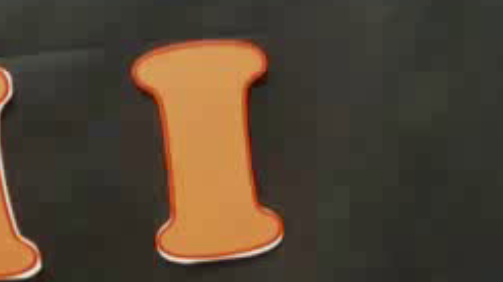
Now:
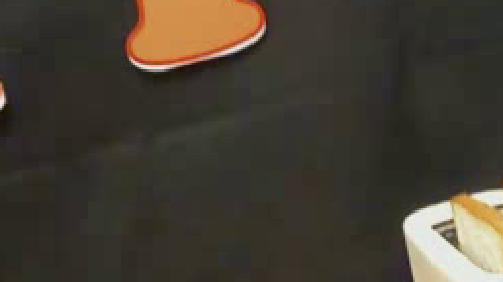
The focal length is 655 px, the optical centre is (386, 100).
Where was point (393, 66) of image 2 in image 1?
[393, 272]
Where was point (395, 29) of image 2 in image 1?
[399, 240]
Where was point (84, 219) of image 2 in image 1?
out of view
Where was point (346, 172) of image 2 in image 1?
out of view
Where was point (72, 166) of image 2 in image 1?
out of view
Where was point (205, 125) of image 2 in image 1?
out of view
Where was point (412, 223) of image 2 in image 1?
out of view
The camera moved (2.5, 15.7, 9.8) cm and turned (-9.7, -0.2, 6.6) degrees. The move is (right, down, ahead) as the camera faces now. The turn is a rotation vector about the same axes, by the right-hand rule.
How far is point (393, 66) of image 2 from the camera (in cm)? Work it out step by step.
In image 1: (393, 272)
Lens distortion: too large to triangulate
Depth by eye ≈ 78.4 cm
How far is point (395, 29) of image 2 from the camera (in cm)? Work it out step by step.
In image 1: (399, 240)
Lens distortion: too large to triangulate
Depth by eye ≈ 77.9 cm
